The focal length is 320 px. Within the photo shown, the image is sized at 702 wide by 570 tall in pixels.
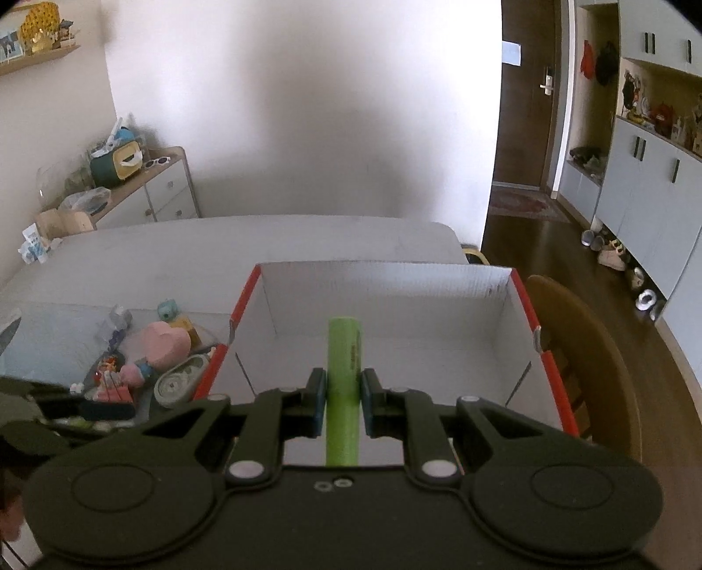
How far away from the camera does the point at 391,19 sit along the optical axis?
0.80 meters

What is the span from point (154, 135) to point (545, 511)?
1600 millimetres

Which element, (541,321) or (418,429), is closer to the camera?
(418,429)

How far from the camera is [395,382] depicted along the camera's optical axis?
345mm

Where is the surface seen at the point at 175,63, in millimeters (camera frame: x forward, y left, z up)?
(925, 674, 948)

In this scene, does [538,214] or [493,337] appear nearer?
[493,337]

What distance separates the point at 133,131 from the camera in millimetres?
1121

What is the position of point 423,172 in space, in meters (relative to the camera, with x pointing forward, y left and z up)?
(1.184, -0.312, 0.497)

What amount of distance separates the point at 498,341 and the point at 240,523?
369mm

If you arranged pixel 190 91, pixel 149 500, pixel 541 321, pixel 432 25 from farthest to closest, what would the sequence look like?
pixel 190 91
pixel 432 25
pixel 541 321
pixel 149 500

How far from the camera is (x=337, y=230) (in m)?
0.59

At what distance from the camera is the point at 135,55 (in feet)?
2.88

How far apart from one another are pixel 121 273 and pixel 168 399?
0.39 m

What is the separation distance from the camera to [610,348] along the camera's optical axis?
0.29 meters

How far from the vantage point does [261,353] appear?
0.35 metres

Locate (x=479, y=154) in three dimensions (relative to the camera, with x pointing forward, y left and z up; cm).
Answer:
(110.0, -52.5, 56.1)

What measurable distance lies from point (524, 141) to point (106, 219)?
296.8 cm

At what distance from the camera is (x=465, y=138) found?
106.8 centimetres

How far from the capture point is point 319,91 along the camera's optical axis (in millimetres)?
1015

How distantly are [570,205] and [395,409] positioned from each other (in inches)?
116.13

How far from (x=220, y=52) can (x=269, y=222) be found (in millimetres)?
880

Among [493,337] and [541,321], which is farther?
[541,321]

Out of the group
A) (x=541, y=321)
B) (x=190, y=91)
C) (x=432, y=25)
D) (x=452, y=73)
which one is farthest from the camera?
(x=190, y=91)
